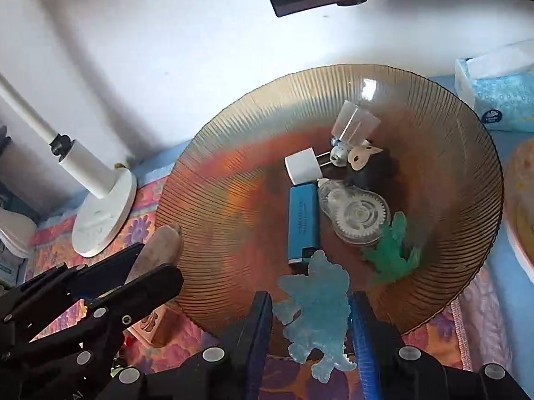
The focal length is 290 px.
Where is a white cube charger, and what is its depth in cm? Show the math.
Location: (302, 168)
Edge pixels: (297, 152), (308, 182)
Span in pixels = √((308 - 297)² + (182 - 152)²) = 32 px
Real span ≈ 3.0 cm
Distance = focal length · real span / span in pixels = 290 · 3.0 / 32 = 27.2 cm
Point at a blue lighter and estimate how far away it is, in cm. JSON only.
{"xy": [303, 228], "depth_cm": 24.1}
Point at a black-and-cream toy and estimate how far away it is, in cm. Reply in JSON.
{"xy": [367, 162], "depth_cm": 22.7}
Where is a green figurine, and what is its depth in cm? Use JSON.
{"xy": [392, 251], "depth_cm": 19.5}
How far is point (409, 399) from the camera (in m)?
0.062
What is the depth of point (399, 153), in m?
0.245
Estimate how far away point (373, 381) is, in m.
0.073
